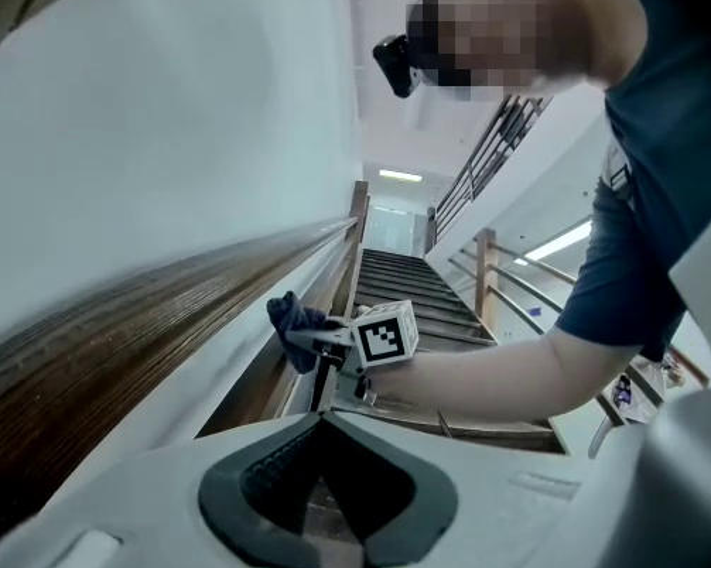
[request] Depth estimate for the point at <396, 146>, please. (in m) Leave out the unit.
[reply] 5.110
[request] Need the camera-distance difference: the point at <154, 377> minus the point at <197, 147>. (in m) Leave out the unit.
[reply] -0.099
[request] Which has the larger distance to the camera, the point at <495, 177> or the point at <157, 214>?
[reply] point at <495, 177>
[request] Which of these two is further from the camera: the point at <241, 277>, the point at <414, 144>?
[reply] point at <414, 144>
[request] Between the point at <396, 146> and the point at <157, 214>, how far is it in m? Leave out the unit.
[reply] 6.192
